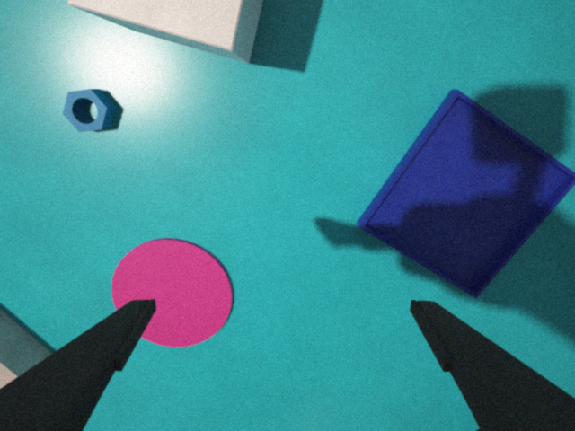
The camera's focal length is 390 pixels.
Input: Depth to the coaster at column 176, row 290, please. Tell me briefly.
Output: 30.2 centimeters or so.
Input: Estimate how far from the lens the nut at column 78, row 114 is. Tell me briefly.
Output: About 26.0 centimeters.
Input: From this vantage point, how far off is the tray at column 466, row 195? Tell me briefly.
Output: Depth: 28.0 centimeters.
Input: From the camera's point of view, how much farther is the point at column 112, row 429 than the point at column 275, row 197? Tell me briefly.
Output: The point at column 112, row 429 sits 6.4 centimeters further back.
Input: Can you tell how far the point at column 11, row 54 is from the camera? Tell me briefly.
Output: 25.6 centimeters or so.
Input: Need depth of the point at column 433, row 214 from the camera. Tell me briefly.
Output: 28.4 centimeters from the camera.
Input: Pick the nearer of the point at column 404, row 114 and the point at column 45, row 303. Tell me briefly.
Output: Closer: the point at column 404, row 114
